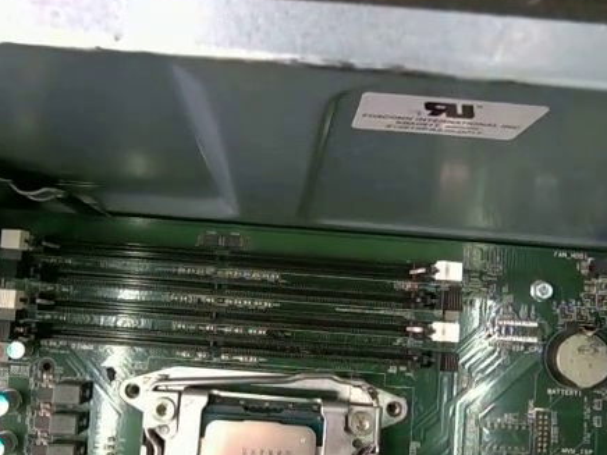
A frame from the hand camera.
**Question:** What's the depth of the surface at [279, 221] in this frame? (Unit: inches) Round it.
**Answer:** 8

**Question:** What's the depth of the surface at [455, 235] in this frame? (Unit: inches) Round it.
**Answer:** 8

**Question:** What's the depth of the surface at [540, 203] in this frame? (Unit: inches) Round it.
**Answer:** 6

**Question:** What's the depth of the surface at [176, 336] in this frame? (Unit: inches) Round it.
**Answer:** 8

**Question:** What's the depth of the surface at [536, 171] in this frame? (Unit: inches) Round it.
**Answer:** 5

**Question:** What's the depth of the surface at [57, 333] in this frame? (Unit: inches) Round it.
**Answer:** 8

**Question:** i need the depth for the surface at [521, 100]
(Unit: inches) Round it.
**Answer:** 3

